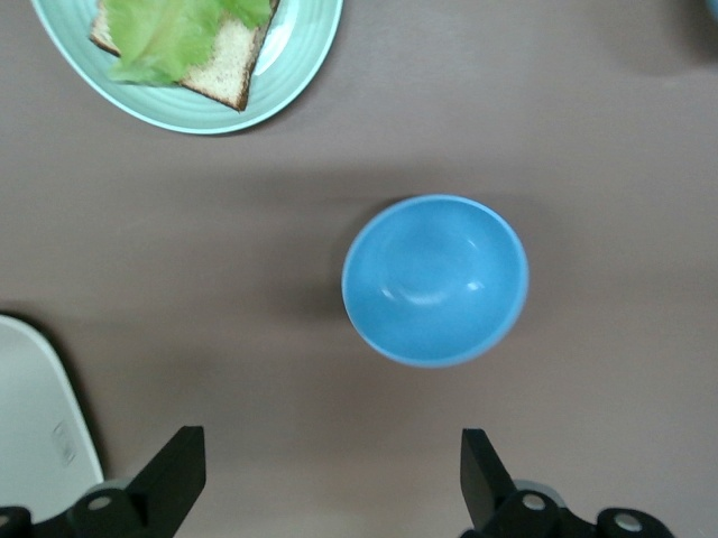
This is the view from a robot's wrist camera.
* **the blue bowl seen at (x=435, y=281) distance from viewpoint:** 35.5cm
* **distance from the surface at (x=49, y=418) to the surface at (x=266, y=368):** 18.0cm
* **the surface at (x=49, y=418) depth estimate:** 36.0cm
